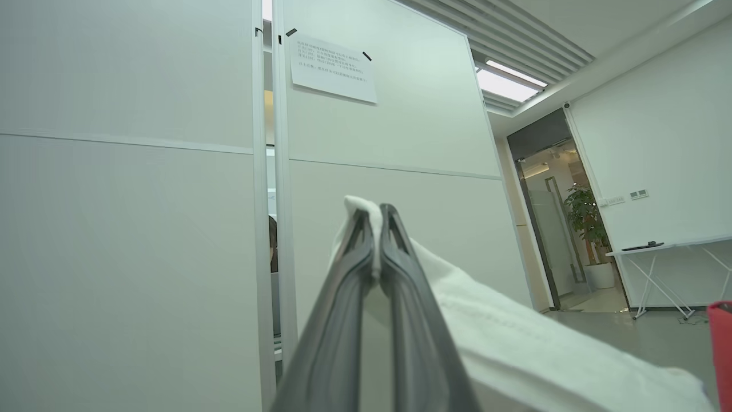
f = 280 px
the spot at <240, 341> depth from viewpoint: 563 mm.
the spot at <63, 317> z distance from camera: 438 mm.
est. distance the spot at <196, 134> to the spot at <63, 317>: 409 mm.
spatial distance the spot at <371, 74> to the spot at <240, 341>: 851 mm.
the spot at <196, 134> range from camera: 617 mm.
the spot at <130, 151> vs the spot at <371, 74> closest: The spot at <130, 151>.
